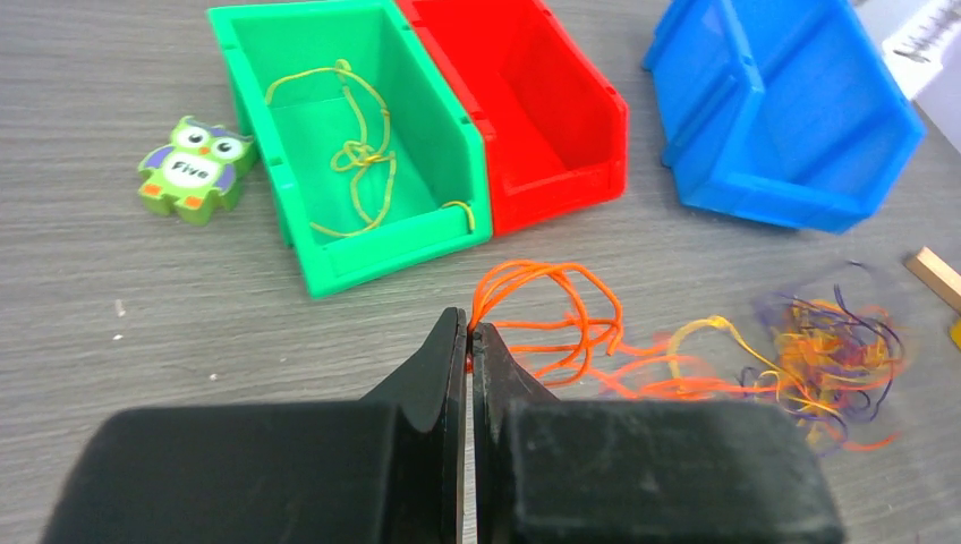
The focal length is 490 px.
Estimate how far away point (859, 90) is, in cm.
40.9
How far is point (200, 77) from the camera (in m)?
0.365
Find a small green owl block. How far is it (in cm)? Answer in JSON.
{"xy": [192, 172], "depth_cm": 30.5}
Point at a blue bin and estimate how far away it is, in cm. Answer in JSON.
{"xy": [796, 127], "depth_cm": 47.0}
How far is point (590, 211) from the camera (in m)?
0.395
